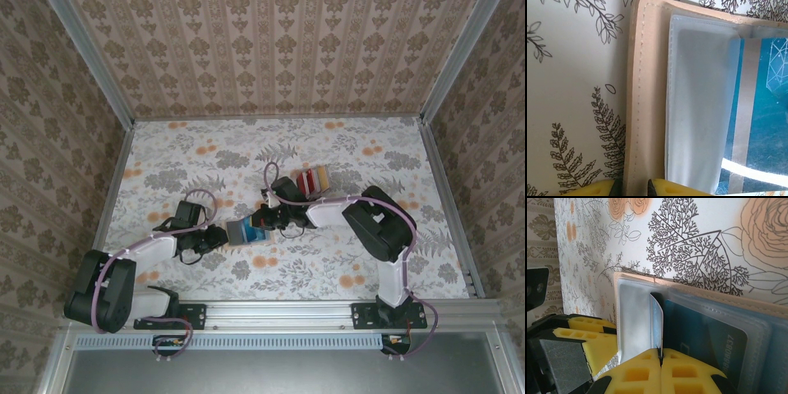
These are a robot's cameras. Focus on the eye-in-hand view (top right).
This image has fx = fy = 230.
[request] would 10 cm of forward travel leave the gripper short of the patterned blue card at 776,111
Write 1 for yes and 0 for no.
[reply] 0
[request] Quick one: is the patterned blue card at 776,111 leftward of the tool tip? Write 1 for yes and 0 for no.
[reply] 0
